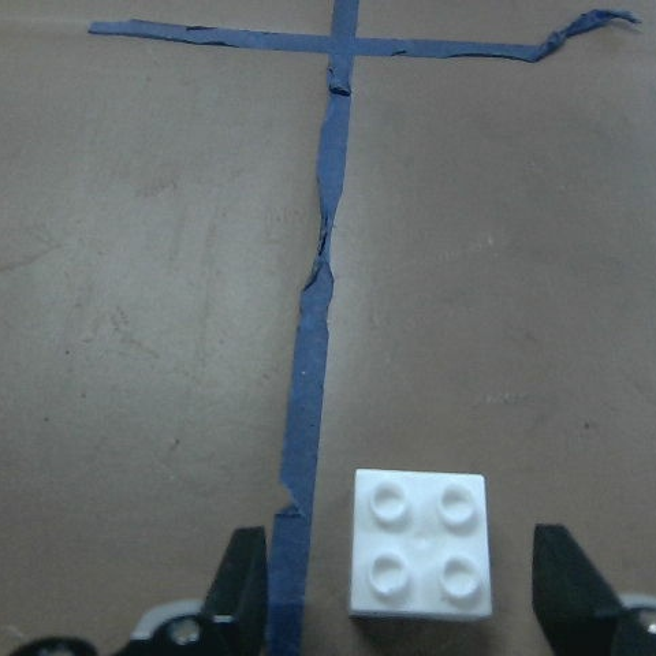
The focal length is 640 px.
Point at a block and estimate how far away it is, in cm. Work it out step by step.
Location: (420, 550)
Edges: (420, 617), (426, 474)
Span in the image = √((426 - 420)² + (617 - 474)²) = 143 px
Physical span ≈ 3.2 cm
Depth = focal length × physical span / span in the image = 640 × 3.2 / 143 = 14.3 cm
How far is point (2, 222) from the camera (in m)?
0.211
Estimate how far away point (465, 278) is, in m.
0.204
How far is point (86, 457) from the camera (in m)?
0.176
